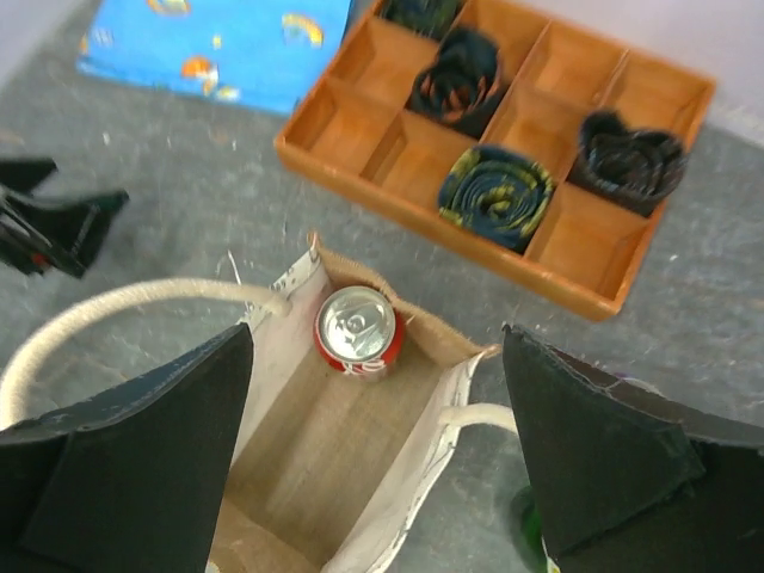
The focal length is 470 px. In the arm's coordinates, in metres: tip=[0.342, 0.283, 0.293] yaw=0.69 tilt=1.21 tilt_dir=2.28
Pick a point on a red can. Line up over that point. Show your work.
Red can: at (359, 328)
Going straight down, the gripper lands at: (389, 405)
Gap right in the picture ≈ -0.017 m
Gap up in the picture ≈ 0.042 m
Picture right, in the arm's axes = (cos(yaw), sin(yaw)) = (cos(0.69), sin(0.69)) = (0.771, 0.637)
Picture up, in the arm's axes = (-sin(yaw), cos(yaw)) = (-0.637, 0.771)
Move = gap right × picture right + gap up × picture up = -0.017 × (0.771, 0.637) + 0.042 × (-0.637, 0.771) = (-0.040, 0.022) m
Goal = tip + move = (0.342, 0.283) + (-0.040, 0.022) = (0.302, 0.305) m
Distance to move = √((-0.040)² + 0.022²) = 0.046 m
Lined up before the move (within 0.02 m)? 0.046 ≥ 0.02, so no
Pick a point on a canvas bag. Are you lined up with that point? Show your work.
Canvas bag: at (340, 456)
Going straight down, the gripper lands at: (389, 405)
Gap right in the picture ≈ -0.041 m
Gap up in the picture ≈ -0.044 m
Picture right, in the arm's axes = (cos(yaw), sin(yaw)) = (cos(0.69), sin(0.69)) = (0.771, 0.637)
Picture up, in the arm's axes = (-sin(yaw), cos(yaw)) = (-0.637, 0.771)
Move = gap right × picture right + gap up × picture up = -0.041 × (0.771, 0.637) + (-0.044) × (-0.637, 0.771) = (-0.004, -0.060) m
Goal = tip + move = (0.342, 0.283) + (-0.004, -0.060) = (0.338, 0.223) m
Distance to move = √((-0.004)² + (-0.060)²) = 0.060 m
Lined up (within 0.02 m)? 0.060 ≥ 0.02, so no
